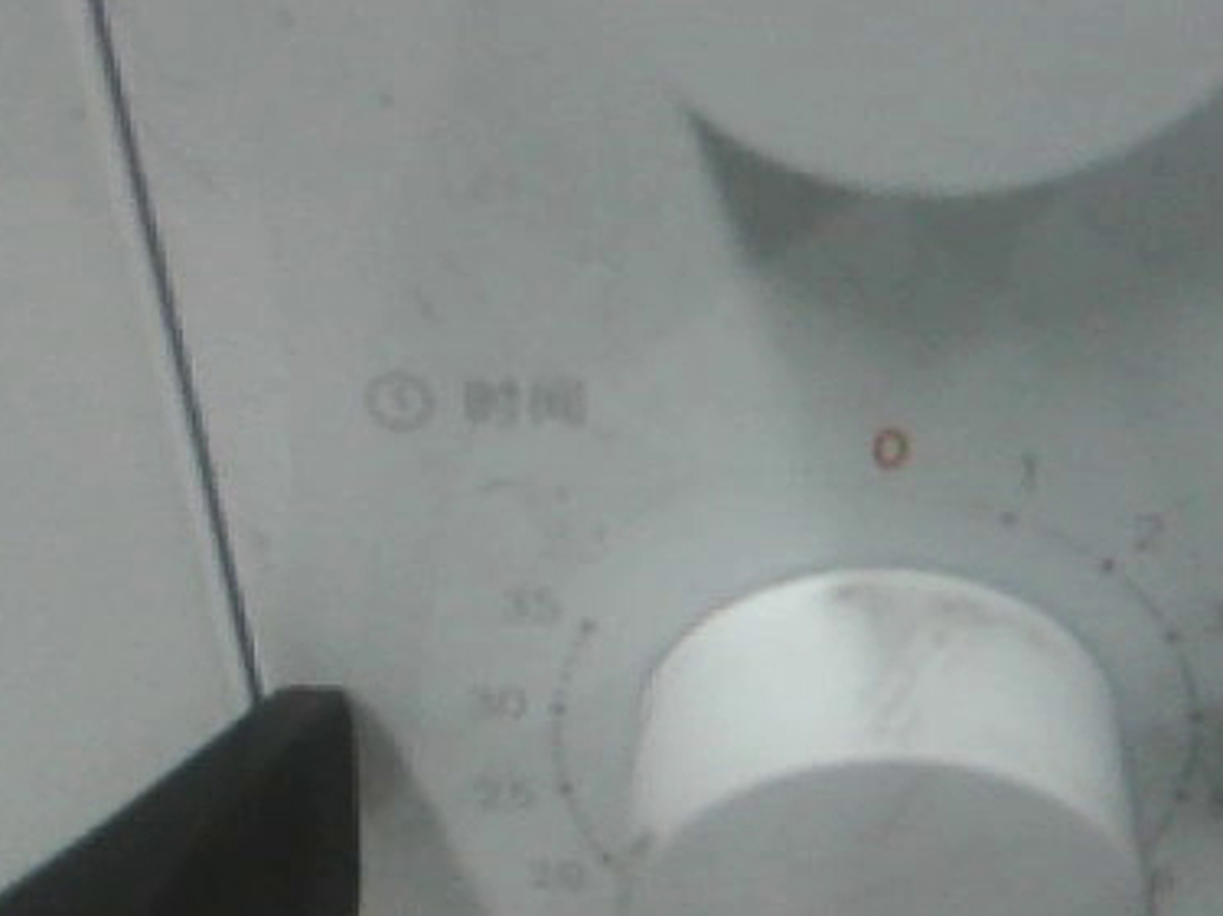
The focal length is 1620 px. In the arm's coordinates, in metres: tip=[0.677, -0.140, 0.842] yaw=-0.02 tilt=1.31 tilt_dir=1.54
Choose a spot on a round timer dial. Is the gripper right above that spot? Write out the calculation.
Round timer dial: pixel (878, 777)
Where the gripper would land: (816, 792)
Offset right in the picture ≈ 0.003 m
Offset up in the picture ≈ -0.011 m
Picture right, in the arm's axes = (cos(yaw), sin(yaw)) = (cos(-0.02), sin(-0.02)) = (1.000, -0.020)
Picture up, in the arm's axes = (-sin(yaw), cos(yaw)) = (0.020, 1.000)
Move = offset right * picture right + offset up * picture up = 0.003 * (1.000, -0.020) + (-0.011) * (0.020, 1.000) = (0.003, -0.011) m
New position = tip + move = (0.677, -0.140) + (0.003, -0.011) = (0.680, -0.151) m
Distance to move = sqrt(0.003^2 + (-0.011)^2) = 0.011 m
Lined up (within 0.02 m)? 0.011 < 0.02, so yes
